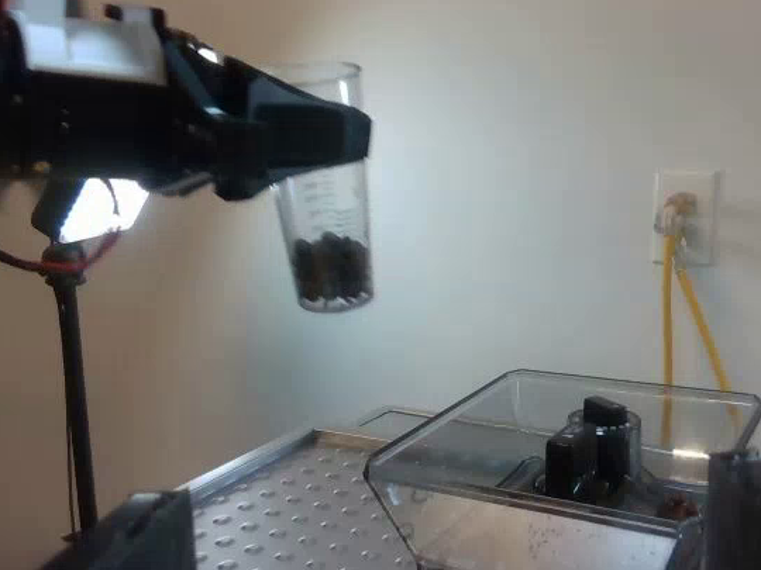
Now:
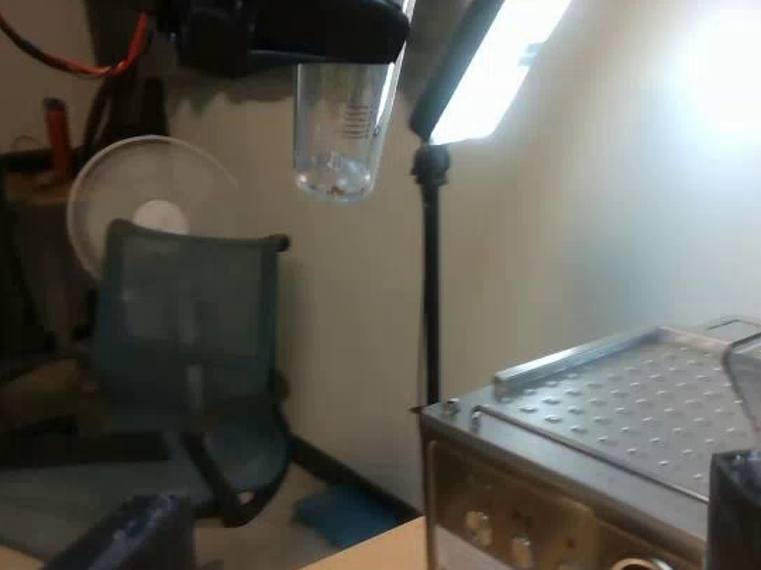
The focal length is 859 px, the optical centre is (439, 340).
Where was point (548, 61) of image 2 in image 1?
hidden
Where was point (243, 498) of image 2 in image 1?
out of view
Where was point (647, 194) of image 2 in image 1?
hidden
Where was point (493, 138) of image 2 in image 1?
[137, 232]
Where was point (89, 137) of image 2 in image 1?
out of view
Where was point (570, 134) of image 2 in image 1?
[218, 226]
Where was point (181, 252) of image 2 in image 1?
out of view
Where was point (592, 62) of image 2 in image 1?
hidden
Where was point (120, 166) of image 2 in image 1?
out of view
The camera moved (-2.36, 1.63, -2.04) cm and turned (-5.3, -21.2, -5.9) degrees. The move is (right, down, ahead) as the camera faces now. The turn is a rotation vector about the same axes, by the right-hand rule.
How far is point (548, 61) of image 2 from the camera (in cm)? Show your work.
Match in image 1: hidden, so can't triangulate
Depth ≈ 154.9 cm
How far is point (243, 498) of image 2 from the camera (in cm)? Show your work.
Match in image 1: out of view, so can't triangulate
Depth ≈ 167.7 cm
